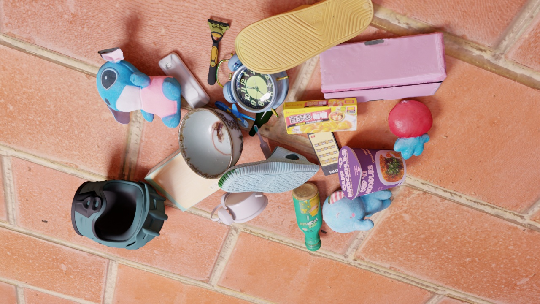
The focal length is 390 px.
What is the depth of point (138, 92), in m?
0.773
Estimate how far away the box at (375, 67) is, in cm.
78.5
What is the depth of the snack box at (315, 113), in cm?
82.8
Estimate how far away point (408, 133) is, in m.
0.799
